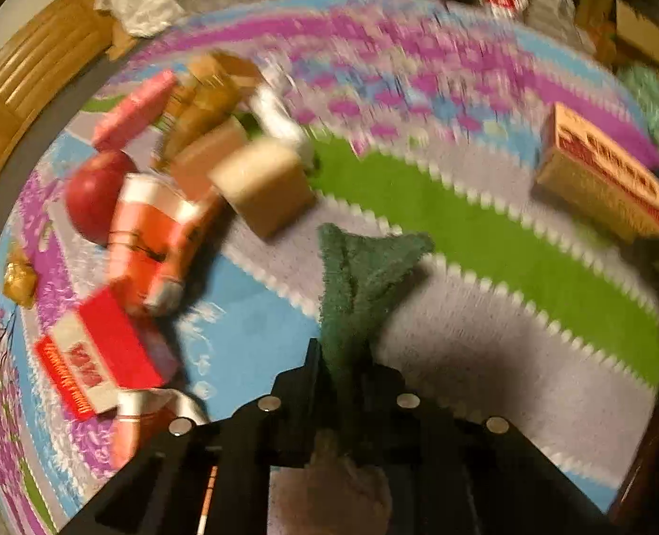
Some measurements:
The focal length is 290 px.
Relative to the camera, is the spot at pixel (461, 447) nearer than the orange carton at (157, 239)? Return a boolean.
True
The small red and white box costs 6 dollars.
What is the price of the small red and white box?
The small red and white box costs 6 dollars.
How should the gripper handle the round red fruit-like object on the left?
Grip it gently around its sides so it doesn't get bruised or roll away.
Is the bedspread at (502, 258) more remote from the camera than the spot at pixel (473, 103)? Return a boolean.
False
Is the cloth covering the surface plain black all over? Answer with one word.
No
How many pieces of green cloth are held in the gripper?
Just one
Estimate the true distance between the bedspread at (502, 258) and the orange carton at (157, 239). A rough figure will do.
20cm
